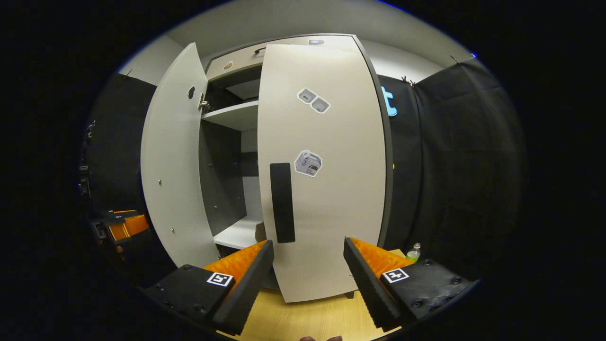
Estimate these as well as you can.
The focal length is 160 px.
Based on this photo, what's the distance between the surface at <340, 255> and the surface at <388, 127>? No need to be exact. 364 mm.
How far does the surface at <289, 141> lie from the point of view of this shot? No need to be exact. 292 mm.
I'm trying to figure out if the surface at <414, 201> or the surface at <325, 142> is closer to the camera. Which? The surface at <325, 142>.
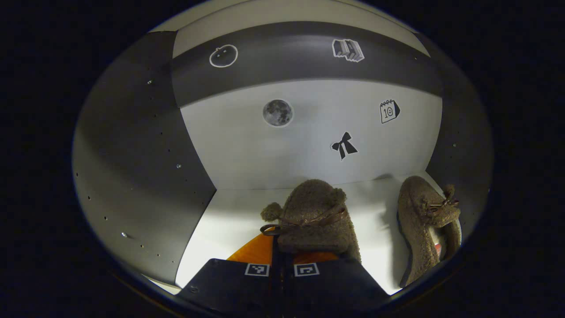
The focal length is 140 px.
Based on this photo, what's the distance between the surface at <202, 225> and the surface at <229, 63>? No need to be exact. 283 mm.
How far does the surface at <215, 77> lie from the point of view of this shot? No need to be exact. 145 mm.
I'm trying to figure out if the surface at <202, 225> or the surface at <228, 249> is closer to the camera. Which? The surface at <228, 249>.
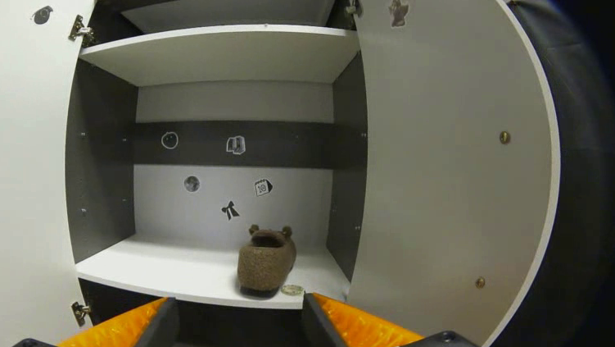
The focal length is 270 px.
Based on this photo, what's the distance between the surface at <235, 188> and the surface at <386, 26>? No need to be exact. 507 mm.
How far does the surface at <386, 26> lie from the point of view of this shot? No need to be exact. 262 mm.
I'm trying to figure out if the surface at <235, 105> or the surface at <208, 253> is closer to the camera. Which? The surface at <208, 253>.
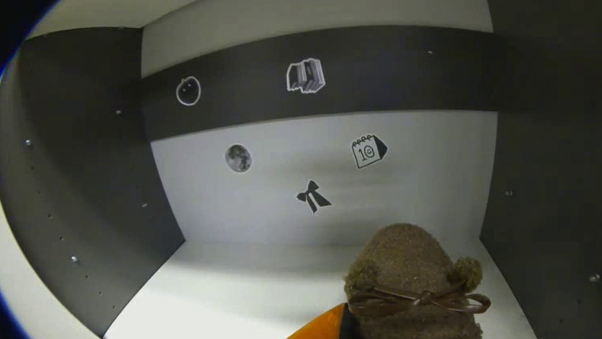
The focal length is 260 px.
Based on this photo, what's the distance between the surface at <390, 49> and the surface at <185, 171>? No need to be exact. 345 mm.
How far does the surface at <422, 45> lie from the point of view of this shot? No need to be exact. 241 mm.
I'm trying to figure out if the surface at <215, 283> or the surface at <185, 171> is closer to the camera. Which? The surface at <215, 283>.
